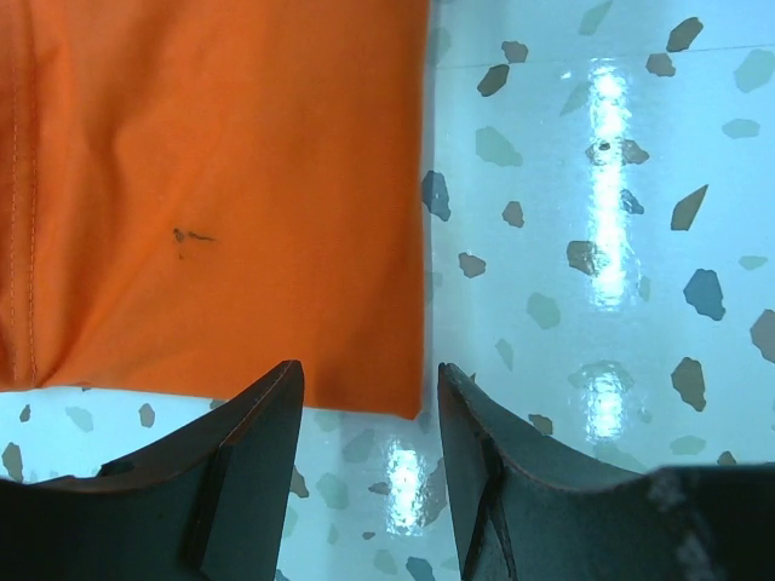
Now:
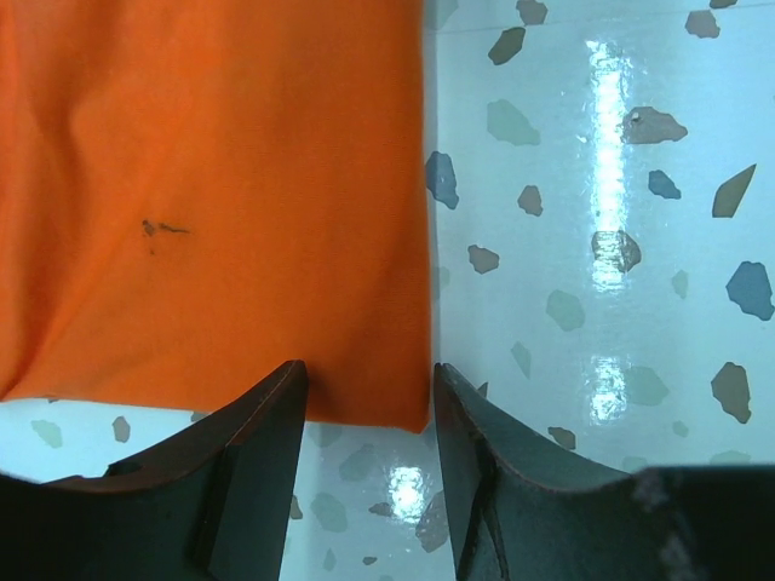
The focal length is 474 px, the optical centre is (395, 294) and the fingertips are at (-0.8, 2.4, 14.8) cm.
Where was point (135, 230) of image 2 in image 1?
[166, 237]
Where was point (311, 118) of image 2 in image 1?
[323, 140]
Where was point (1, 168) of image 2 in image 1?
[54, 183]
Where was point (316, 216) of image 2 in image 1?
[326, 225]
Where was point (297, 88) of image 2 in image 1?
[312, 118]
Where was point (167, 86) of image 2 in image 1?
[198, 110]
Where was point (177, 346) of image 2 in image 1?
[200, 341]
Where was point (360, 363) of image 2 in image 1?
[361, 357]
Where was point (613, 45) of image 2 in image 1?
[584, 81]
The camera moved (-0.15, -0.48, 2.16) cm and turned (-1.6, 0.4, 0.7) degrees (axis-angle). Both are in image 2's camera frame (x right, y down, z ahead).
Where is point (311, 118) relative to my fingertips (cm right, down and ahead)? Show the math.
Same point in image 1: (323, 140)
Lens distortion: small
With the camera's turn undone = (323, 140) rotated by (1.6, -0.4, -0.7) degrees = (317, 126)
Parallax in y = 126 - 118 = 8 px, too small to triangulate
Estimated depth ≈ 15.3 cm
Right of the camera = (x - centre x) · depth / focal length = (311 - 395) · 15.3 / 474 = -2.7 cm
Down from the camera = (y - centre y) · depth / focal length = (118 - 294) · 15.3 / 474 = -5.7 cm
Offset = (right, down, depth) - fingertips = (-2.7, -5.7, 15.3) - (-0.8, 2.4, 14.8) = (-1.9, -8.1, 0.5) cm
Would the fingertips close on that exact spot? no
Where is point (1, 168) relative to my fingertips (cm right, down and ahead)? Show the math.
Same point in image 1: (54, 183)
Lens distortion: small
With the camera's turn undone = (54, 183) rotated by (1.6, -0.4, -0.7) degrees = (45, 173)
Parallax in x = 45 - 1 = 44 px
Pixels from centre = 45 - 395 = -350 px
Depth = (focal length · move right - pixels from centre · move ahead) / parallax = (474 · (-0.15) - (-350) · 2.16) / 44 = (-71.1 - (-756)) / 44 = 684.9 / 44 = 15.6 cm
Right of the camera = (x - centre x) · depth / focal length = (1 - 395) · 15.6 / 474 = -13.0 cm
Down from the camera = (y - centre y) · depth / focal length = (168 - 294) · 15.6 / 474 = -4.1 cm
Offset = (right, down, depth) - fingertips = (-13.0, -4.1, 15.6) - (-0.8, 2.4, 14.8) = (-12.2, -6.5, 0.8) cm
Would the fingertips close on that exact spot? no
